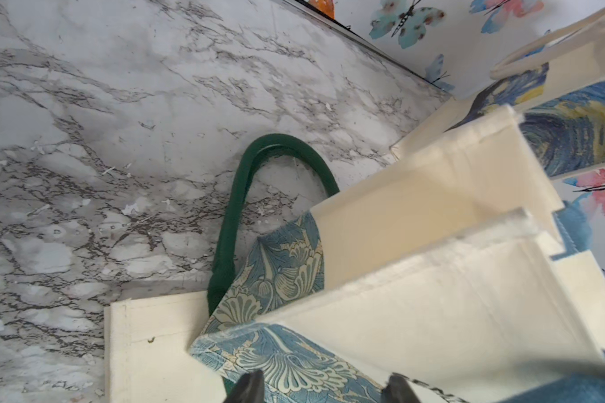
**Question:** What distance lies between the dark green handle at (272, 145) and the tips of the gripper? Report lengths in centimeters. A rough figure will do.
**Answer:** 28

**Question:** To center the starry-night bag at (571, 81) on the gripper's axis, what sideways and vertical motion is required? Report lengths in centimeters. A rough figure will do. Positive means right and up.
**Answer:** 29, 6

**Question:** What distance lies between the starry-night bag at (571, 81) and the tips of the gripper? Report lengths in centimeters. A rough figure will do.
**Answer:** 43

